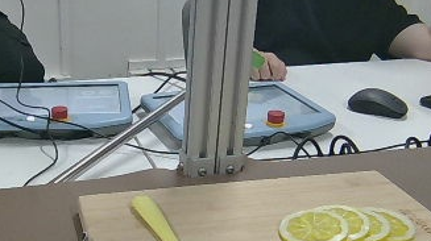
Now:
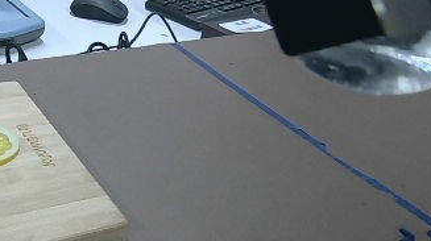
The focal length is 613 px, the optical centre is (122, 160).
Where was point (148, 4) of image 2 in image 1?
[424, 101]
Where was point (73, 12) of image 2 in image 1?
[351, 108]
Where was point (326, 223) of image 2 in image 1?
out of view
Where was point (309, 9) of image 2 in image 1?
out of view
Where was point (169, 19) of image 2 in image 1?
out of view
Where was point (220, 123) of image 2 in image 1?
out of view
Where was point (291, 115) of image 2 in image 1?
out of view
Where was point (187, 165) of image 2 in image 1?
out of view
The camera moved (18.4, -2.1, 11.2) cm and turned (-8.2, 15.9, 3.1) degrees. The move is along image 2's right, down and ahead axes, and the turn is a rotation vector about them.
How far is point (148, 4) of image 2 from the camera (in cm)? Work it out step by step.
In image 1: (424, 101)
Lens distortion: small
Without the rotation = (424, 101) rotated by (8.2, -15.9, -3.1) degrees = (233, 9)
Shift in x = 233 - 148 = 85 px
Pixels from centre = 233 - 122 = 111 px
Depth = (focal length · move right - pixels from centre · move ahead) / shift = (613 · 18.4 - 111 · 11.2) / 85 = (11279.2 - 1243.2) / 85 = 10036 / 85 = 118.1 cm
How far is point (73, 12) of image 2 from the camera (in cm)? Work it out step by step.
In image 1: (351, 108)
Lens distortion: small
Without the rotation = (351, 108) rotated by (8.2, -15.9, -3.1) degrees = (169, 16)
Shift in x = 169 - 73 = 96 px
Pixels from centre = 169 - 122 = 47 px
Depth = (focal length · move right - pixels from centre · move ahead) / shift = (613 · 18.4 - 47 · 11.2) / 96 = (11279.2 - 526.4) / 96 = 10752.8 / 96 = 112.0 cm
